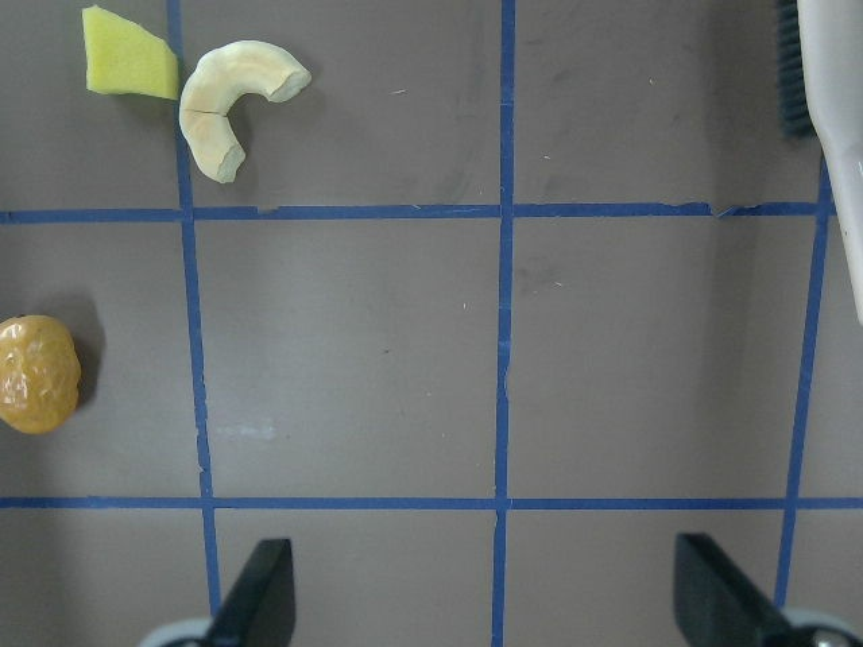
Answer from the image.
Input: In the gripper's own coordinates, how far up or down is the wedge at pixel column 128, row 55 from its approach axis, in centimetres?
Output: 21.7 cm up
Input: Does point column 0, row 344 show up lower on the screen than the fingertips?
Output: no
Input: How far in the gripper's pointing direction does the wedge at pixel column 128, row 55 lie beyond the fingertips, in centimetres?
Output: approx. 29.9 cm
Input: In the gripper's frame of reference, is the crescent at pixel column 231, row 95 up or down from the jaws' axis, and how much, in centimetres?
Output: 19.2 cm up
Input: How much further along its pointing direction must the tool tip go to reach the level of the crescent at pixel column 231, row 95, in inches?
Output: approx. 12.1 in
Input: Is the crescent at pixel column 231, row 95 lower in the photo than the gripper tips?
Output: no
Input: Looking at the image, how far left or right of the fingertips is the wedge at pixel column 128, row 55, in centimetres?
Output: 22.9 cm to the left
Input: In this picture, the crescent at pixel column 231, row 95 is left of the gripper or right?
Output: left
